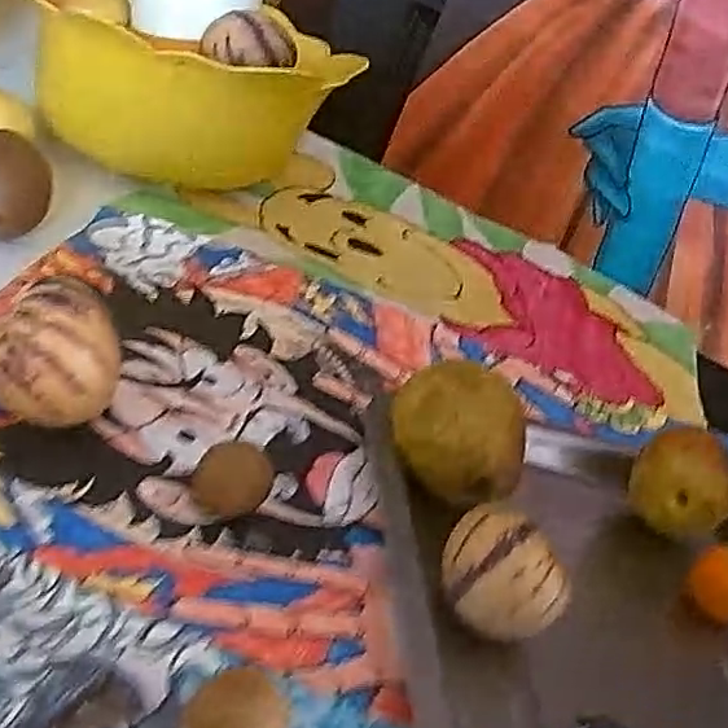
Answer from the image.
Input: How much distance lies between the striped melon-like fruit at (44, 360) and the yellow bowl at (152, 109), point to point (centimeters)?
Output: 25.1
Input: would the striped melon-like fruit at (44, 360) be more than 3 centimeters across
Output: Yep.
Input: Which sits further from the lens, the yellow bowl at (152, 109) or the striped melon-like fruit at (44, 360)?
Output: yellow bowl
